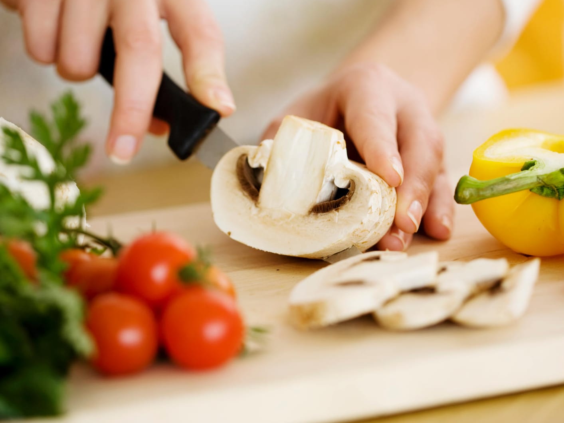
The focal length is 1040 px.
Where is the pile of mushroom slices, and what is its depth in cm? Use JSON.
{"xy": [414, 292], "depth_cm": 37.3}
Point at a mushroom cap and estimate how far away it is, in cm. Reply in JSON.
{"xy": [299, 227], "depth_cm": 44.3}
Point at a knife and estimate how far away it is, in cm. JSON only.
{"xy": [190, 125], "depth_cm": 46.3}
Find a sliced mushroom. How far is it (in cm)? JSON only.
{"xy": [300, 193], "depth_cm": 44.6}
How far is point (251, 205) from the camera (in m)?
0.455
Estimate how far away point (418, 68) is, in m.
0.617
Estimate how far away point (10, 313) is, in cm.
32.9
